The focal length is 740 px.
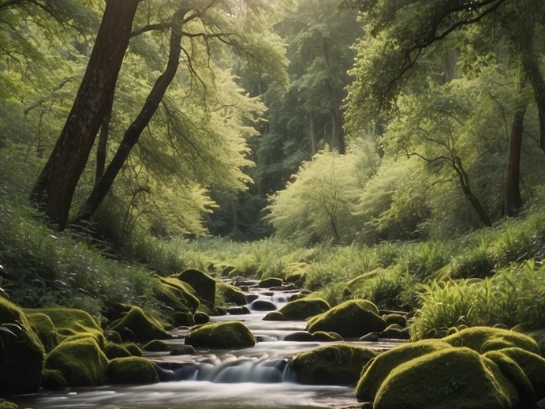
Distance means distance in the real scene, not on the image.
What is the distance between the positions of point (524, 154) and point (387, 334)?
34.4 feet

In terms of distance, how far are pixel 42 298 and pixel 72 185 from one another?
2808mm

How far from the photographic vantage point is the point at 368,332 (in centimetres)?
1480

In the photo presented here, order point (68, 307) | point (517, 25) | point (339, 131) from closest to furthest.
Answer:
point (68, 307)
point (517, 25)
point (339, 131)

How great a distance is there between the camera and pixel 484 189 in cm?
2217

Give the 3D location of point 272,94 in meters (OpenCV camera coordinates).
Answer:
(0.03, -8.21, 56.38)

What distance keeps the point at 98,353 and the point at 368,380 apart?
12.5 feet

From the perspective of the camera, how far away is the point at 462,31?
14442 millimetres

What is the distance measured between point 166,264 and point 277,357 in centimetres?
1136

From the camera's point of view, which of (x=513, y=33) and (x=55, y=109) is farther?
(x=55, y=109)

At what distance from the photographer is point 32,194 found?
13.5 metres

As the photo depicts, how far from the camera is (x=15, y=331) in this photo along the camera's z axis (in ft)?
26.1

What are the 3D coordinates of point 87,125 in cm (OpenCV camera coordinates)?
(-309, -132, 1276)

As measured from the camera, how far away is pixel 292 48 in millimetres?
50011

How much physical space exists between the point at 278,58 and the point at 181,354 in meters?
9.35

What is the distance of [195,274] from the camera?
66.8 feet

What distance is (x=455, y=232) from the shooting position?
73.1 ft

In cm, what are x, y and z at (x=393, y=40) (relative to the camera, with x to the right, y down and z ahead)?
(219, -293, 1344)

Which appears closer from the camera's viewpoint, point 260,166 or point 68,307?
point 68,307

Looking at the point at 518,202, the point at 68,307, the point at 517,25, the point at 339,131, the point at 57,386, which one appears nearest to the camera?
the point at 57,386

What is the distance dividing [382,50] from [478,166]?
373 inches

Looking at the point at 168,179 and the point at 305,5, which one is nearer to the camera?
the point at 168,179

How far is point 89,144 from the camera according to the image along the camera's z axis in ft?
42.9
